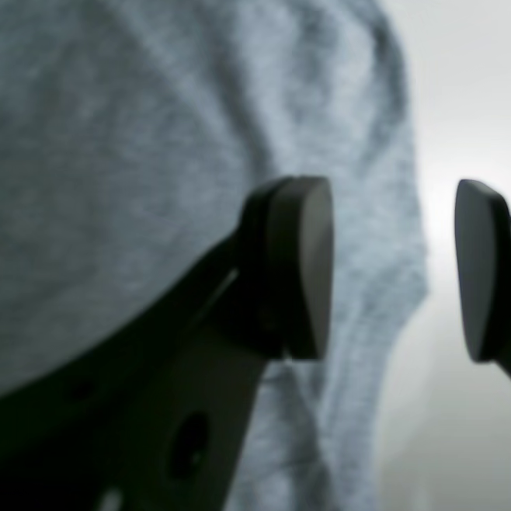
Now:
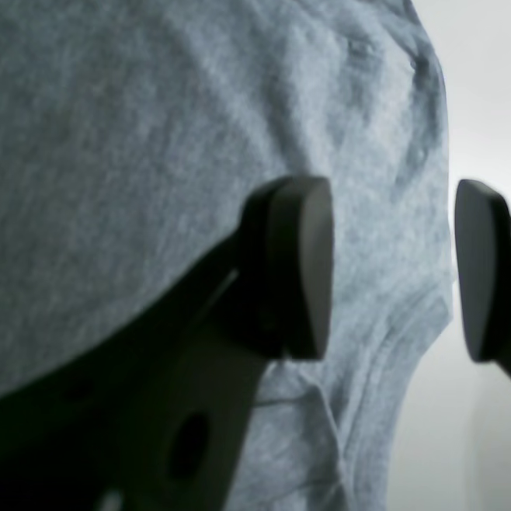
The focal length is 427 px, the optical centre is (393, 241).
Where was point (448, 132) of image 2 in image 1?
[414, 105]
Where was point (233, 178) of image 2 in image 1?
[188, 159]
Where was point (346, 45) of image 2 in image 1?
[300, 20]
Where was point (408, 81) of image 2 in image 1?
[369, 55]
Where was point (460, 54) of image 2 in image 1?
[422, 26]
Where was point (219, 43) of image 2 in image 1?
[162, 21]
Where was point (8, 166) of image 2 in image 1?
out of view
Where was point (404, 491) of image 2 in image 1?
[389, 468]
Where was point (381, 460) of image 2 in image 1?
[363, 438]
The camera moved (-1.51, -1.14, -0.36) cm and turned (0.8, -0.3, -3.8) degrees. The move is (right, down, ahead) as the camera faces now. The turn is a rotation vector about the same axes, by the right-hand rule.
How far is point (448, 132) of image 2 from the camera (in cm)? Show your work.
Match in image 1: (414, 105)
Lens distortion: small
Without the rotation = (414, 105) rotated by (-0.8, 0.3, 3.8) degrees = (425, 113)
Shift in x = 425 - 448 = -23 px
Pixels from centre = 425 - 393 = 32 px
Depth = (focal length * move right - pixels from centre * move ahead) / shift = (427 * (-1.51) - 32 * (-0.36)) / (-23) = (-644.77 - (-11.52)) / (-23) = -633.25 / (-23) = 27.5 cm
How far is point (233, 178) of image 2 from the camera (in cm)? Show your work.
Match in image 1: (188, 159)
Lens distortion: small
Without the rotation = (188, 159) rotated by (-0.8, 0.3, 3.8) degrees = (197, 152)
Shift in x = 197 - 233 = -36 px
Pixels from centre = 197 - 393 = -196 px
Depth = (focal length * move right - pixels from centre * move ahead) / shift = (427 * (-1.51) - (-196) * (-0.36)) / (-36) = (-644.77 - 70.56) / (-36) = -715.33 / (-36) = 19.9 cm
